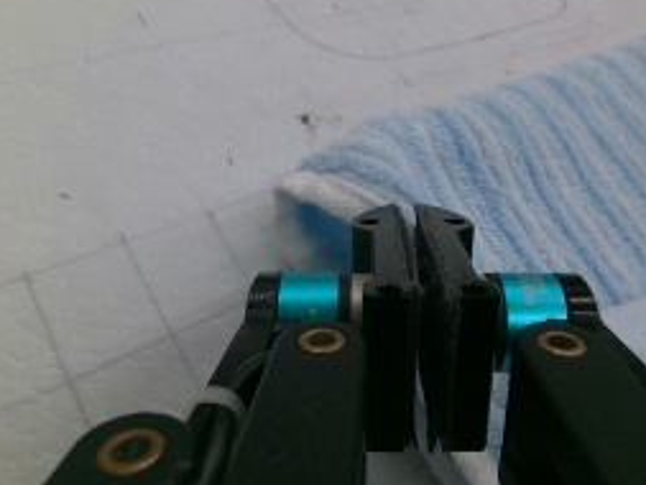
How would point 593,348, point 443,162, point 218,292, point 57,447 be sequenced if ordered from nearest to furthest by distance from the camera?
point 593,348, point 57,447, point 218,292, point 443,162

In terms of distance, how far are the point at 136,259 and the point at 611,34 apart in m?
0.219

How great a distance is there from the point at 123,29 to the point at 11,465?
117 mm

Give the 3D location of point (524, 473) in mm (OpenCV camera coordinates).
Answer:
(26, 30, 71)

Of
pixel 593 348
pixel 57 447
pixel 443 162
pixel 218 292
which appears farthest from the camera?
pixel 443 162

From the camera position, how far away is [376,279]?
0.267 feet

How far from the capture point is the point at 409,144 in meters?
0.155

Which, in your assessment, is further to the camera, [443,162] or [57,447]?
[443,162]

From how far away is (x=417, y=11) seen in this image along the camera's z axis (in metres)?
0.203

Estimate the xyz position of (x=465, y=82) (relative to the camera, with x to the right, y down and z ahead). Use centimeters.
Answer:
(4.9, -5.5, 18.6)

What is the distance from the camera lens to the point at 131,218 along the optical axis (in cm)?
12.6

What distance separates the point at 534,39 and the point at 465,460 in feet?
0.581

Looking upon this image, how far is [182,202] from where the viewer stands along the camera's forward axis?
13.2 centimetres

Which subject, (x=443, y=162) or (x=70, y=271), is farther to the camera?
(x=443, y=162)

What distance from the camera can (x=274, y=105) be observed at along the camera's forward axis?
15.7cm

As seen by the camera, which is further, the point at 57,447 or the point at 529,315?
the point at 57,447

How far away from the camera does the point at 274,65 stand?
0.546 feet

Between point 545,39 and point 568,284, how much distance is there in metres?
0.169

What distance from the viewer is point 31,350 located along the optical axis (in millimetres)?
106

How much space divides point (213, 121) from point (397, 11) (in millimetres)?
92

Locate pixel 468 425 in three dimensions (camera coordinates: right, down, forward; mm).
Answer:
(21, 26, 80)

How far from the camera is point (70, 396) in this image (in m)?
0.104

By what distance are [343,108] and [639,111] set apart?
118mm
